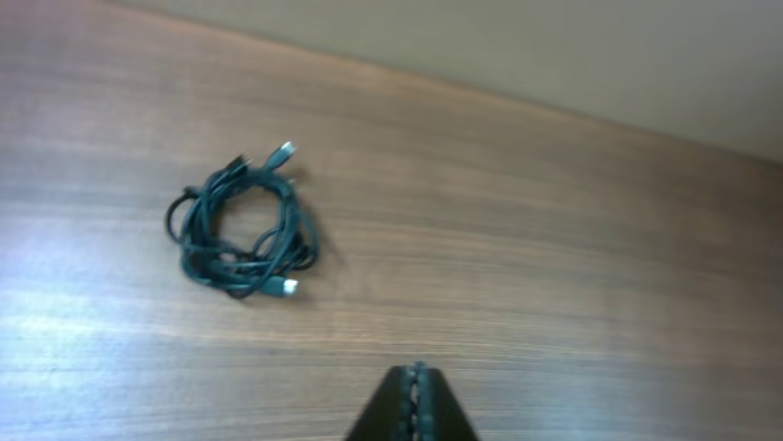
<question>Straight-line distance, gripper fingertips to the small plug at (x=281, y=155)?</question>
<answer>About 402 mm from the small plug at (x=281, y=155).</answer>
